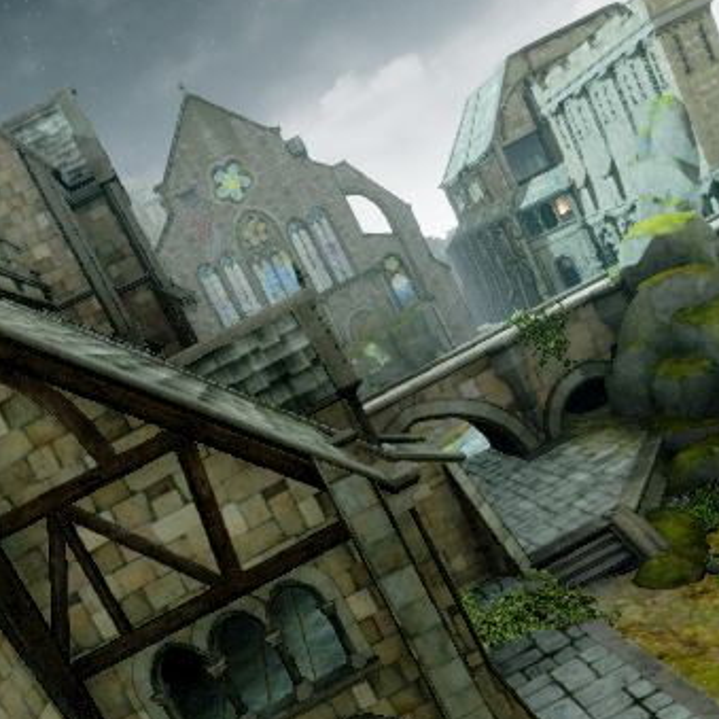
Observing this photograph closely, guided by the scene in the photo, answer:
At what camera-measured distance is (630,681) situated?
45.1ft

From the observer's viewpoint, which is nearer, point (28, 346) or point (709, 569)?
point (28, 346)

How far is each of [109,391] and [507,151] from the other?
6898 centimetres

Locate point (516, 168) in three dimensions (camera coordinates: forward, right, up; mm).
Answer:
(72902, 15554, 18912)

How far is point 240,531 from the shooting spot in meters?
9.74

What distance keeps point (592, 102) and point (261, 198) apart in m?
26.6

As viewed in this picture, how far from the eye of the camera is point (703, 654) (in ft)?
49.5

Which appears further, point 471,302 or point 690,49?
point 471,302

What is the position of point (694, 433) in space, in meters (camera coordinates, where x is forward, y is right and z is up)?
(24.23, 11.36, -2.68)

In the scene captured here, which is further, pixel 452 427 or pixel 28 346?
pixel 452 427

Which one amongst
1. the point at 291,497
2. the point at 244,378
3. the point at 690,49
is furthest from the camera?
the point at 690,49

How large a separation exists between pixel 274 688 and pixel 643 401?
20394 mm

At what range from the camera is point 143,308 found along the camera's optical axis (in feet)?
86.4

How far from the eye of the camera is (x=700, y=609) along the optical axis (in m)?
16.9

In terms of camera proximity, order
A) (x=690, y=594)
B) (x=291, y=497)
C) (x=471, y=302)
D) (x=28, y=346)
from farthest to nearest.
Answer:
(x=471, y=302) > (x=690, y=594) > (x=291, y=497) > (x=28, y=346)

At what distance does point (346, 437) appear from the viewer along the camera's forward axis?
48.4 ft

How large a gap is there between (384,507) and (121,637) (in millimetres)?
4313

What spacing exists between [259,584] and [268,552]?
0.48 meters

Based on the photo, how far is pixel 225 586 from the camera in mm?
9598

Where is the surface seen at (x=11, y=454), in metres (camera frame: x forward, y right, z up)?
(9.11, -4.93, -1.36)

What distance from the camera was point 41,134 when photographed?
26.8 m

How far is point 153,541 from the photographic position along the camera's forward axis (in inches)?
373

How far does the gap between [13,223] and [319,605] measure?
19.0 m
